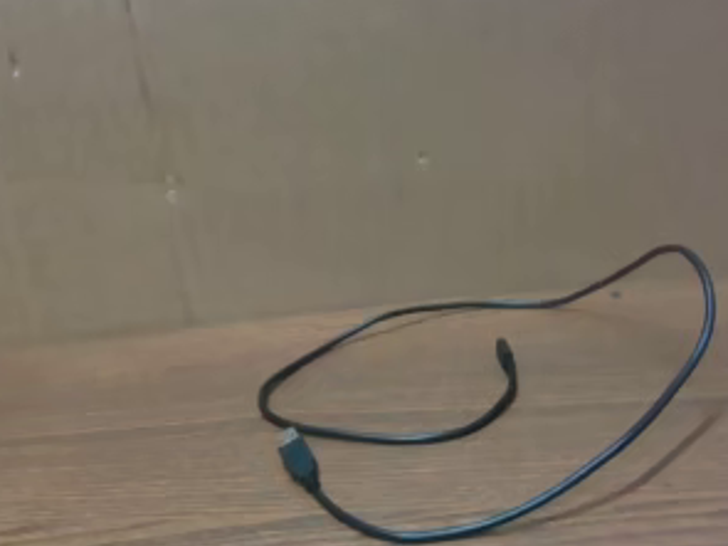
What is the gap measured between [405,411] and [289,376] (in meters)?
0.10

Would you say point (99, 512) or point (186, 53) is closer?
point (99, 512)

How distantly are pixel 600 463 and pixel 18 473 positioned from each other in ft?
1.10

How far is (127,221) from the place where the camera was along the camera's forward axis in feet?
2.05

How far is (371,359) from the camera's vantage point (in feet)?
1.83

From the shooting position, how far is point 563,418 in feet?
1.53

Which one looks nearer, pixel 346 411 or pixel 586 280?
pixel 346 411

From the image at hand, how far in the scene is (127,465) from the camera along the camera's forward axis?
18.29 inches

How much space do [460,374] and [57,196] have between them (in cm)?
34.3

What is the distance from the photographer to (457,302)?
63.3 cm

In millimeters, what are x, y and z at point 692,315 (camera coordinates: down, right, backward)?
(29, 212, -565)

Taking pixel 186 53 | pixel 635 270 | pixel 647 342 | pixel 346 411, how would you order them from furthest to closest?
1. pixel 635 270
2. pixel 186 53
3. pixel 647 342
4. pixel 346 411

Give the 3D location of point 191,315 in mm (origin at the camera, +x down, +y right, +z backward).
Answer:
(35, -144, -653)

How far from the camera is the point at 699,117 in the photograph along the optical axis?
0.59 meters

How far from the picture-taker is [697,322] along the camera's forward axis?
0.56 m

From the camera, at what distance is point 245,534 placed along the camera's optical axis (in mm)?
395

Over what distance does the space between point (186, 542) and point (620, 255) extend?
15.32 inches

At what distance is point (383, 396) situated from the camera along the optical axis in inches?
20.08

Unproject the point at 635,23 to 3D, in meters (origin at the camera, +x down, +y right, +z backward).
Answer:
(-0.161, 0.173, -0.569)

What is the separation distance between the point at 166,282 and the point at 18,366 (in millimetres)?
139

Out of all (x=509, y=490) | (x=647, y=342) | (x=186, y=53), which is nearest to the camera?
(x=509, y=490)

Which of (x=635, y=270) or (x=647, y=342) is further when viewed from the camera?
(x=635, y=270)

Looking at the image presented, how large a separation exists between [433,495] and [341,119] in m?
0.29
